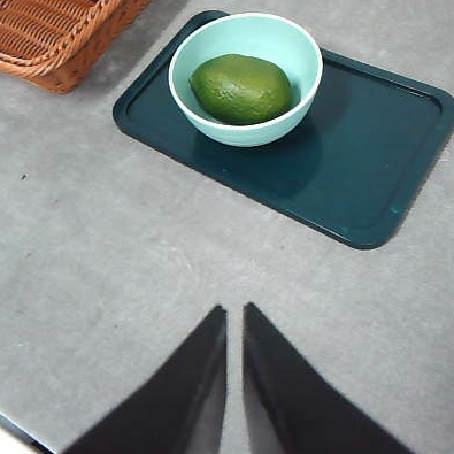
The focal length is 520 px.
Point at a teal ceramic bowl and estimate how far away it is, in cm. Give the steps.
Location: (272, 38)
Opposite edges: (181, 45), (308, 108)
Size in the image = √((308 - 181)² + (108 - 45)²) = 142 px
Real size ≈ 11.7 cm
Depth = focal length · real size / size in the image = 520 · 11.7 / 142 = 42.8 cm
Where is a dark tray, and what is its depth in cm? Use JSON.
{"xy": [346, 172], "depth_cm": 41.1}
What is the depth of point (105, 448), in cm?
6.9
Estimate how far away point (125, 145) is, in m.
0.46
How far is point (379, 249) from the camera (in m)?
0.38
